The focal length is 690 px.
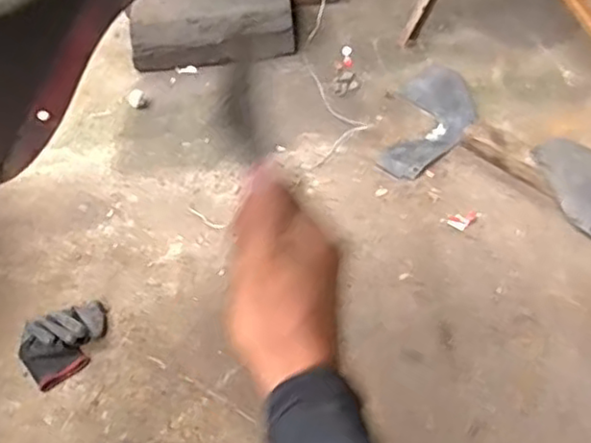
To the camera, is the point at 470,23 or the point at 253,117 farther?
the point at 470,23

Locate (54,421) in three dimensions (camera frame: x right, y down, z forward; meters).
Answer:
(-0.334, 0.277, 0.941)

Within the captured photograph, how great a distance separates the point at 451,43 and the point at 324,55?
269mm

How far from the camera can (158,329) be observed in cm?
103.4

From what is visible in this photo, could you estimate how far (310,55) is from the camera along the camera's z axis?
4.801 feet

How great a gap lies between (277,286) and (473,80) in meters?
1.14

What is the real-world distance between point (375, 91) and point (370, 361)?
23.43 inches

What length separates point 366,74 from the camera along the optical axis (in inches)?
55.77

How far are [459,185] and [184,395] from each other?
58.3 centimetres

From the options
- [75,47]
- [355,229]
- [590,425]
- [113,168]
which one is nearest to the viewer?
[75,47]

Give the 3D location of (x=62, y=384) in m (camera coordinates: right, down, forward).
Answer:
(-0.334, 0.234, 0.977)

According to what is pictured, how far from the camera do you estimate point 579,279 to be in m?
1.04

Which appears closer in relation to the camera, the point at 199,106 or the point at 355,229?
the point at 355,229

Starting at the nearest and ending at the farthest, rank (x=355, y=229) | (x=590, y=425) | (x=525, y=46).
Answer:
(x=590, y=425) < (x=355, y=229) < (x=525, y=46)

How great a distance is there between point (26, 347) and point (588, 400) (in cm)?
79.3

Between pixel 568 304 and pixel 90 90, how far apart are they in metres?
1.06

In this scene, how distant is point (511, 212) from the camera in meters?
1.14

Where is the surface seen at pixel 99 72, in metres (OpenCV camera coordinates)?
(-0.438, -0.333, 1.526)

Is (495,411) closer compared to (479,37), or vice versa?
(495,411)

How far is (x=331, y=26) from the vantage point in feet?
5.00

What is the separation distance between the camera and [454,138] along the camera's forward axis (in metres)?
1.26

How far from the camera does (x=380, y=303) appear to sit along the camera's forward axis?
1.09 meters

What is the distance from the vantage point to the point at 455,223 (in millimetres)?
1138
